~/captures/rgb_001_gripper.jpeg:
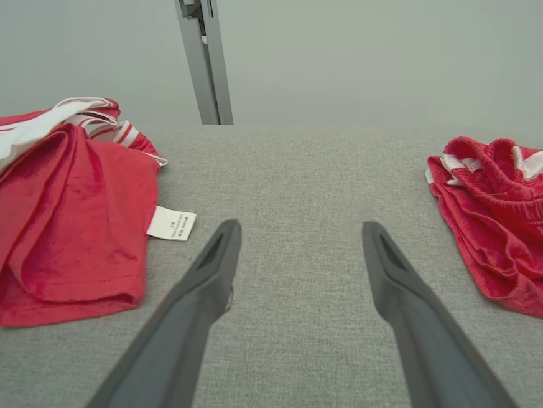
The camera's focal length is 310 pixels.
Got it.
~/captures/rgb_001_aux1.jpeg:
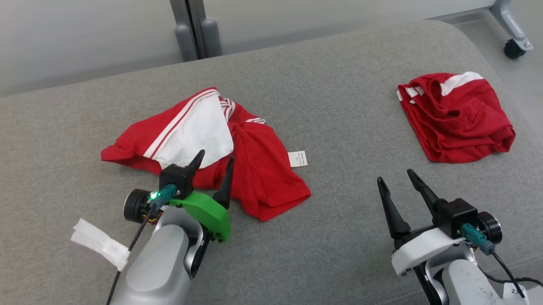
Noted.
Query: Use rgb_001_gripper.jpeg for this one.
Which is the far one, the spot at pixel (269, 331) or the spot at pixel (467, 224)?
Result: Depth comparison of the spot at pixel (269, 331) and the spot at pixel (467, 224): the farther is the spot at pixel (467, 224).
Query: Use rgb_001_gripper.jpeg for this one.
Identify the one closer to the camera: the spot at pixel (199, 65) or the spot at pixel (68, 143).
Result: Between the spot at pixel (199, 65) and the spot at pixel (68, 143), the lens is nearest to the spot at pixel (68, 143).
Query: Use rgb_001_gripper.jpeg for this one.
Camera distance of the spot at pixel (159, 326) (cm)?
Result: From the lens, the spot at pixel (159, 326) is about 6.8 centimeters away.
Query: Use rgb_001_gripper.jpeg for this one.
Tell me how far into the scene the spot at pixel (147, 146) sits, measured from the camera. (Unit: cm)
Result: In camera coordinates, the spot at pixel (147, 146) has a depth of 32.9 centimeters.
